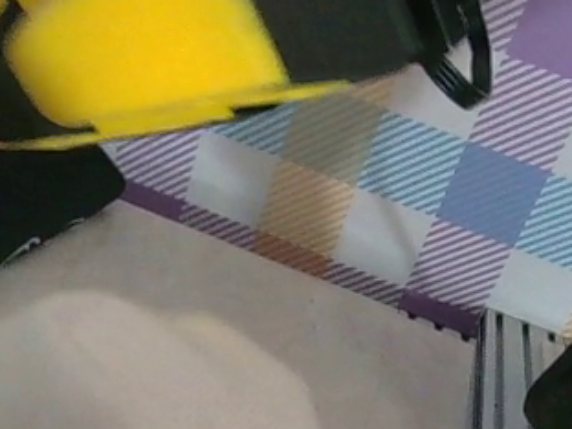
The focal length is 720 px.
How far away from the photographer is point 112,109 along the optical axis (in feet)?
0.387

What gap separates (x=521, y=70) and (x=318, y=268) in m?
0.296

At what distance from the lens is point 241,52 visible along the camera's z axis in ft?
0.376

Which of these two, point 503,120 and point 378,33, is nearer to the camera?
point 378,33

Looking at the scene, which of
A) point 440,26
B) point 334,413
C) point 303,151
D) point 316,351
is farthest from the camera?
point 303,151

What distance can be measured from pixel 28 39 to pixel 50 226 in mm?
533

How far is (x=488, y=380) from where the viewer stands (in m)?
0.634

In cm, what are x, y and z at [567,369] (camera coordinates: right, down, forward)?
(17.2, 9.5, 42.3)

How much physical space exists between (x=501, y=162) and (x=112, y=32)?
2.094 ft

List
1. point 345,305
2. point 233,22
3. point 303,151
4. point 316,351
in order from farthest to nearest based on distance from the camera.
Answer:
1. point 303,151
2. point 345,305
3. point 316,351
4. point 233,22

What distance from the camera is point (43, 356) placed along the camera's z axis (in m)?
0.080

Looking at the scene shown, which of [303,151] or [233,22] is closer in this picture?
[233,22]

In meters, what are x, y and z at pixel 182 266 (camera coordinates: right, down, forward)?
(-0.094, 0.049, 0.665)

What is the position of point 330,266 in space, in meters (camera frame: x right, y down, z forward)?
(0.050, 0.059, 0.793)

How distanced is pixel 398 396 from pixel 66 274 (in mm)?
293

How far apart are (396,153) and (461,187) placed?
0.074 metres

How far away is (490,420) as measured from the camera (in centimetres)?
58.1

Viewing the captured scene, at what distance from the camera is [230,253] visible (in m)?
0.710

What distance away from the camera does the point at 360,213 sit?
0.763m

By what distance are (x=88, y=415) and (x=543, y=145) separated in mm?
675

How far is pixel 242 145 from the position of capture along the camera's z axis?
77.2 cm

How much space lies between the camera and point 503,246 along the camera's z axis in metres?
0.734

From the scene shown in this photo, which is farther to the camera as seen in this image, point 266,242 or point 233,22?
point 266,242
